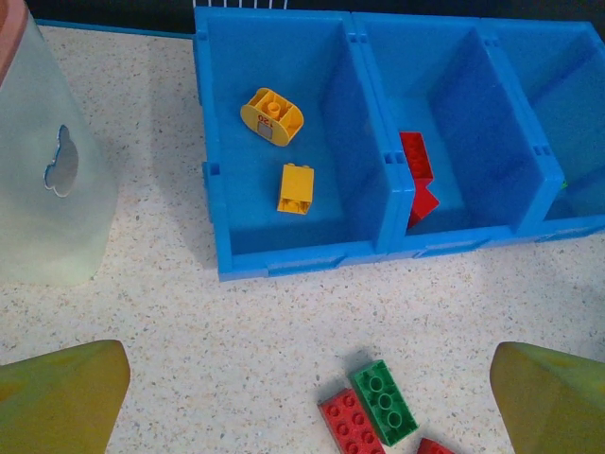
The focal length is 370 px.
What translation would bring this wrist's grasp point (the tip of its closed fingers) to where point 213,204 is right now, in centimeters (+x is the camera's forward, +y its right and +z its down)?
(18.3, -6.8, -5.0)

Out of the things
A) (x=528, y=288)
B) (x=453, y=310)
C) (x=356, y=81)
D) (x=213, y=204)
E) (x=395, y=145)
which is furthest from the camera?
(x=528, y=288)

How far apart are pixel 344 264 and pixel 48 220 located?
23.7 centimetres

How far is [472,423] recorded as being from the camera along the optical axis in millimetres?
348

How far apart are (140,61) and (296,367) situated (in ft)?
1.28

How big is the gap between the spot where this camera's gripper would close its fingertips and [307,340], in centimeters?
26.8

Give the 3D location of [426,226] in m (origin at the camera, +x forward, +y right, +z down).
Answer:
(0.418, 0.141, 0.000)

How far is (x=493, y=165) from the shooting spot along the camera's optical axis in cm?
39.1

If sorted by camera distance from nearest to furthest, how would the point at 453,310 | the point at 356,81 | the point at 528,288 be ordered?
1. the point at 356,81
2. the point at 453,310
3. the point at 528,288

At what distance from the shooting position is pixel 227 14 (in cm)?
33.7

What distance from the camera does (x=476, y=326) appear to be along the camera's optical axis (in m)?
0.39

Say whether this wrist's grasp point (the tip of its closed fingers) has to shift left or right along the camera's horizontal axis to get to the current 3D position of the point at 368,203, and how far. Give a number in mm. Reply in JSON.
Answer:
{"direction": "right", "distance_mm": 60}

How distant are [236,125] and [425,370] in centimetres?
33.0

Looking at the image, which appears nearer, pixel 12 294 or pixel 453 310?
pixel 12 294

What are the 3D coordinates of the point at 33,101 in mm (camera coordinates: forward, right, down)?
(207, -153, -71)

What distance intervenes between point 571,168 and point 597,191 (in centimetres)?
4.5

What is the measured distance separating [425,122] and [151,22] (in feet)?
1.23

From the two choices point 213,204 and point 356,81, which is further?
point 356,81

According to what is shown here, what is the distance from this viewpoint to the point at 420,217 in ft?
1.27

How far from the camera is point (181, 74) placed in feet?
1.44

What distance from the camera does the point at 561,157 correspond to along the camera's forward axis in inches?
18.83

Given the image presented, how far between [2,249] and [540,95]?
0.61 meters

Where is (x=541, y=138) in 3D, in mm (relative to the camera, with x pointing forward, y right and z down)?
(350, 229, -84)

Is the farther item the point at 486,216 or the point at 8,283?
the point at 486,216

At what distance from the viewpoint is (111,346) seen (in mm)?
87

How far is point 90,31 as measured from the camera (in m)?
0.44

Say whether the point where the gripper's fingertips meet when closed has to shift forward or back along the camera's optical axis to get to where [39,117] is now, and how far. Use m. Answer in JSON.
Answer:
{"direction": "forward", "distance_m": 0.121}
